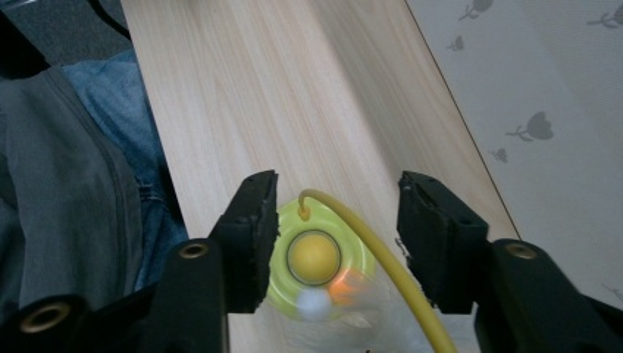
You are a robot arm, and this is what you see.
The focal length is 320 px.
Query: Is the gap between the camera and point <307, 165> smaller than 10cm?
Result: no
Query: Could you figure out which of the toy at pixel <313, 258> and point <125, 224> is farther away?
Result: point <125, 224>
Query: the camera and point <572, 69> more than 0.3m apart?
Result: no
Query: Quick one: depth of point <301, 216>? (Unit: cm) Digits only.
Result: 22.1
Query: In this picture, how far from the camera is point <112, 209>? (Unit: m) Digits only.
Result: 0.278
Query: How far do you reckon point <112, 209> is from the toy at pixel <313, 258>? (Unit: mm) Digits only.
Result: 189
